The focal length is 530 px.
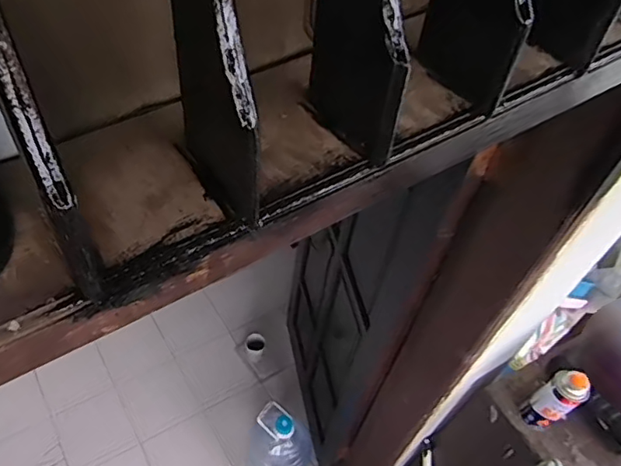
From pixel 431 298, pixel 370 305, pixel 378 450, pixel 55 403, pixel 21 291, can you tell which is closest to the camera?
pixel 21 291

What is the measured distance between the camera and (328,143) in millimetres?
381

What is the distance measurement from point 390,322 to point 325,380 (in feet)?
2.99

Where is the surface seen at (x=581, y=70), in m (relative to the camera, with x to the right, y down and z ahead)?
(0.215, -0.130, 0.474)

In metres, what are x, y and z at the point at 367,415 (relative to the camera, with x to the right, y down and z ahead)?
(0.170, 0.558, 1.663)

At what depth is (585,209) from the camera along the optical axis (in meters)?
0.85

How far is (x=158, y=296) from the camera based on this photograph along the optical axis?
317 millimetres

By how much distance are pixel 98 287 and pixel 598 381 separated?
52.85 inches

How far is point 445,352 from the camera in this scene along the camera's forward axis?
132.6 centimetres

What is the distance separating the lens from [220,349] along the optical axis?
2464mm

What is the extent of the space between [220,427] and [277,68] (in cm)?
211.3

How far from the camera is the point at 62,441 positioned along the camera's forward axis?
212.3cm

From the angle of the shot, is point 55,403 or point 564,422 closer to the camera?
point 564,422

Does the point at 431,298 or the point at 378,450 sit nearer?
the point at 431,298

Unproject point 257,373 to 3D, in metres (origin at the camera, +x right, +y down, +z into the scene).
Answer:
(-0.250, 0.659, 2.490)

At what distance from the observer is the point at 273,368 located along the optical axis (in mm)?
2536

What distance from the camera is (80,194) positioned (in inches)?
12.72

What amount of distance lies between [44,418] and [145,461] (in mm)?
478

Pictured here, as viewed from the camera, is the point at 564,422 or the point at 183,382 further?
the point at 183,382

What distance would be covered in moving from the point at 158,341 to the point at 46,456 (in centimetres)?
66.8

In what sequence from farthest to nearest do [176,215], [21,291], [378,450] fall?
[378,450], [176,215], [21,291]

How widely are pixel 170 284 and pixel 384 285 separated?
104.7 cm

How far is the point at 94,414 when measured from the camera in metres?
2.20
